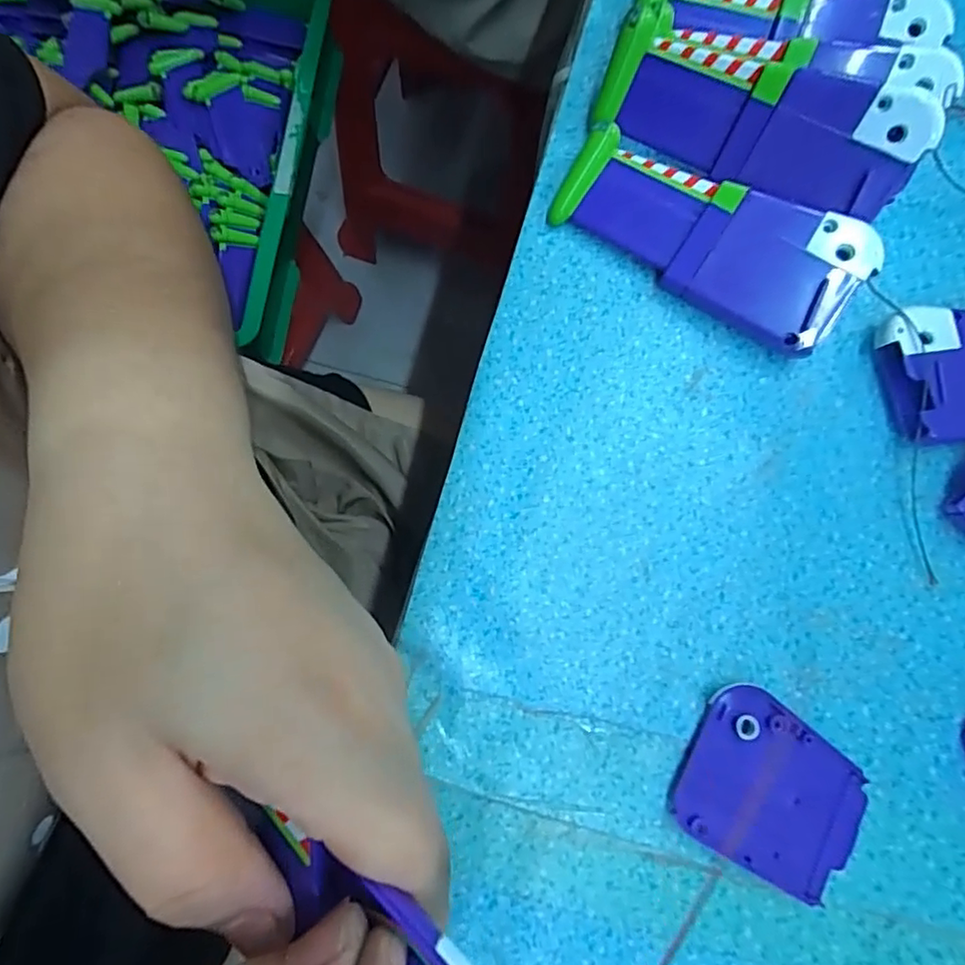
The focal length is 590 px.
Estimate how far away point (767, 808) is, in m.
0.196
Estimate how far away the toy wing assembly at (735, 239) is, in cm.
23.1
